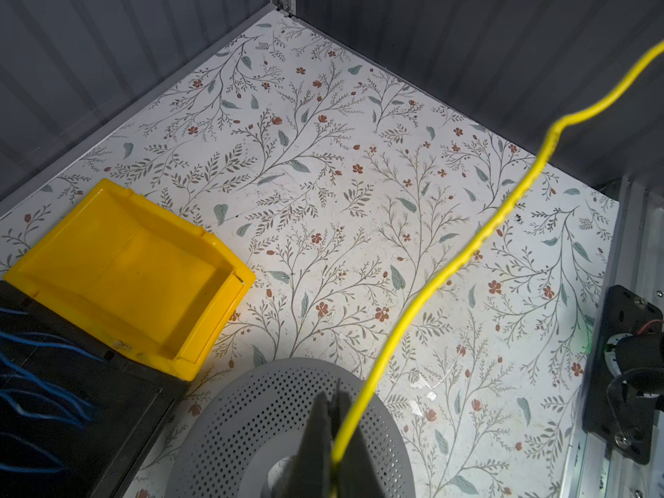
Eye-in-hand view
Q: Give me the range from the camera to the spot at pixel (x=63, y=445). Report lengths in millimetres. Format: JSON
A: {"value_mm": 267}
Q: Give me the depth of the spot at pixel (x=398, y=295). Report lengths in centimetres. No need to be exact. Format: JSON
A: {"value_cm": 36}
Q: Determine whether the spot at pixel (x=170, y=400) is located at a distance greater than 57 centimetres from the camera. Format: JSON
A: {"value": false}
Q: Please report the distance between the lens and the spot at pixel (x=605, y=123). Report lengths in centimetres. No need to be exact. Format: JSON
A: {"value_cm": 45}
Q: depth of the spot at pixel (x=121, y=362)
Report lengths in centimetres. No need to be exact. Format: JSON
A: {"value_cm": 23}
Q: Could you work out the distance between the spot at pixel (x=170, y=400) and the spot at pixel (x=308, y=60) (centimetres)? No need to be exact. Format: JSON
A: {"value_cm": 53}
